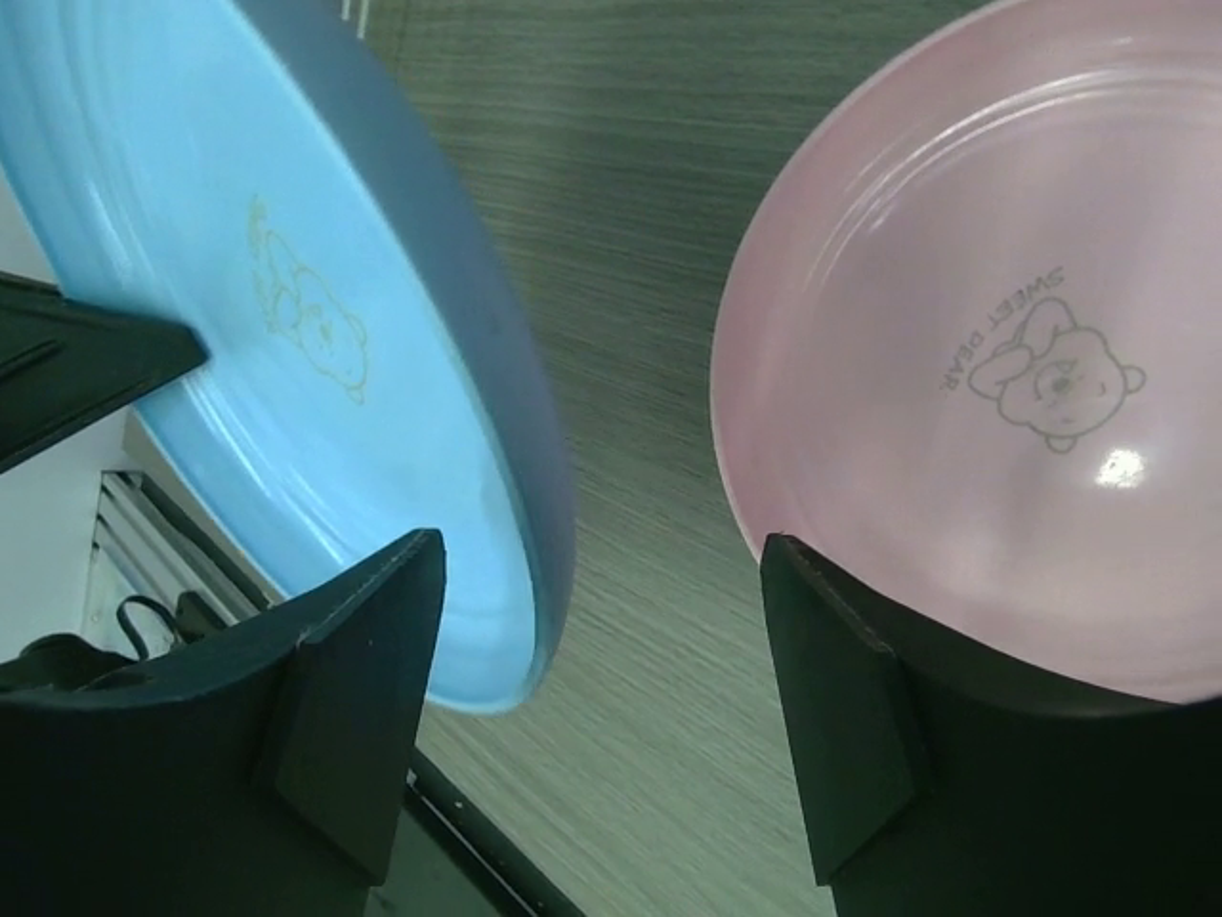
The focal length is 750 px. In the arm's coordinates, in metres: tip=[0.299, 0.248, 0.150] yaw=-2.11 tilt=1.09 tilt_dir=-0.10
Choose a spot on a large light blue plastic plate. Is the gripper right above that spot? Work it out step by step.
Large light blue plastic plate: at (222, 170)
Spot straight below the gripper: (851, 530)
Gap right in the picture ≈ -0.078 m
Gap up in the picture ≈ 0.085 m
Picture right, in the arm's axes = (cos(yaw), sin(yaw)) = (cos(-2.11), sin(-2.11)) = (-0.513, -0.858)
Picture up, in the arm's axes = (-sin(yaw), cos(yaw)) = (0.858, -0.513)
Move = gap right × picture right + gap up × picture up = -0.078 × (-0.513, -0.858) + 0.085 × (0.858, -0.513) = (0.113, 0.023) m
Target = tip + move = (0.299, 0.248) + (0.113, 0.023) = (0.412, 0.271) m
Length of the move = √(0.113² + 0.023²) = 0.115 m
Lined up (within 0.02 m)? 0.115 ≥ 0.02, so no
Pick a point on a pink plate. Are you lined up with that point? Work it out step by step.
Pink plate: at (969, 344)
Spot straight below the gripper: (851, 530)
Gap right in the picture ≈ 0.039 m
Gap up in the picture ≈ 0.057 m
Picture right, in the arm's axes = (cos(yaw), sin(yaw)) = (cos(-2.11), sin(-2.11)) = (-0.513, -0.858)
Picture up, in the arm's axes = (-sin(yaw), cos(yaw)) = (0.858, -0.513)
Move = gap right × picture right + gap up × picture up = 0.039 × (-0.513, -0.858) + 0.057 × (0.858, -0.513) = (0.029, -0.063) m
Target = tip + move = (0.299, 0.248) + (0.029, -0.063) = (0.328, 0.185) m
Length of the move = √(0.029² + (-0.063)²) = 0.069 m
Lined up (within 0.02 m)? 0.069 ≥ 0.02, so no
